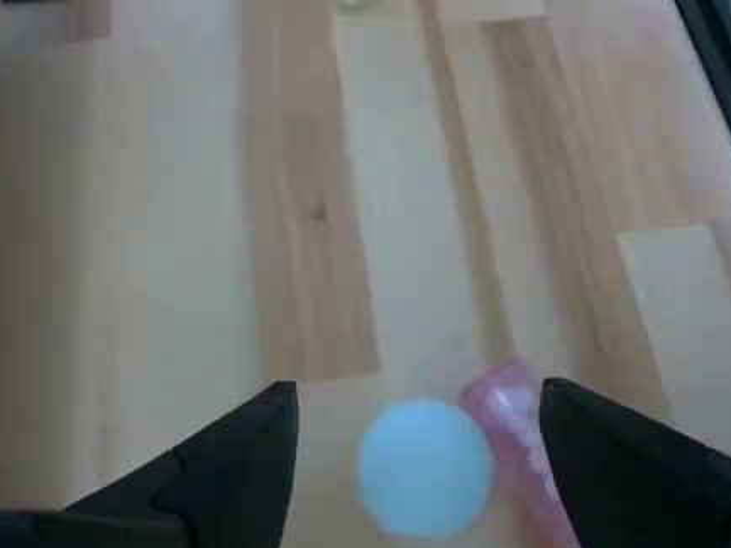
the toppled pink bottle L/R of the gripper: right
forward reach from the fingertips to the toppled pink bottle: 47mm
